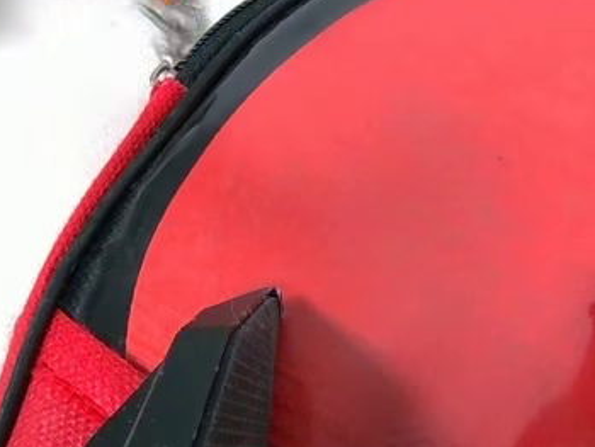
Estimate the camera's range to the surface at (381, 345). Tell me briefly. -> The camera is separated from the surface at (381, 345) by 10cm.
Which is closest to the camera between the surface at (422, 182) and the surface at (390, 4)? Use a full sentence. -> Between the surface at (422, 182) and the surface at (390, 4), the one closer to the camera is the surface at (422, 182).
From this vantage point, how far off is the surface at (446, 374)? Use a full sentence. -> The estimated depth of the surface at (446, 374) from the camera is 10cm.
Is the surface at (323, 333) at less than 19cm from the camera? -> Yes.
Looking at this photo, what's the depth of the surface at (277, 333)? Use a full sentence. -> The z-distance from the camera to the surface at (277, 333) is 10cm.
